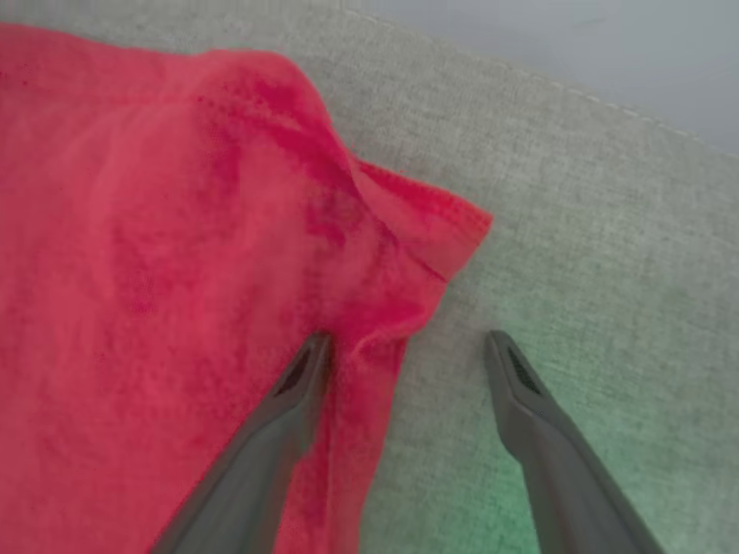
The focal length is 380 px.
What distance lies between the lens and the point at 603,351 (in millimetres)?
120

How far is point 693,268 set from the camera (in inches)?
4.81

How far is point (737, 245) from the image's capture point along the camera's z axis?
122mm

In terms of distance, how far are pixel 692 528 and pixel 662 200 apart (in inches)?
4.37

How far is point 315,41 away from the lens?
0.462ft

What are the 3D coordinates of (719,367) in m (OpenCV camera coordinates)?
(0.119, 0.031, 0.118)

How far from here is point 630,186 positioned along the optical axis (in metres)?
0.127

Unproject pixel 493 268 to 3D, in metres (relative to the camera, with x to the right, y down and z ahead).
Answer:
(0.041, -0.003, 0.124)

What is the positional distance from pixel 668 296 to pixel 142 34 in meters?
0.212

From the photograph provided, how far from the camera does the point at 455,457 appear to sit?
0.378 ft

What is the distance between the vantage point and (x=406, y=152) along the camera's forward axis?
0.435 ft

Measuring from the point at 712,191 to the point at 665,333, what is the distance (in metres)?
0.056

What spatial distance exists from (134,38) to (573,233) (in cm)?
17.3

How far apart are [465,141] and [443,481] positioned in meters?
0.113

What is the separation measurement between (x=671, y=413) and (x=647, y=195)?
0.075 meters

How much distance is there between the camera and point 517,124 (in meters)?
0.133

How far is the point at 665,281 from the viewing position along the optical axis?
0.122m

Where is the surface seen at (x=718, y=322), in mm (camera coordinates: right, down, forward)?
(120, 16, 120)
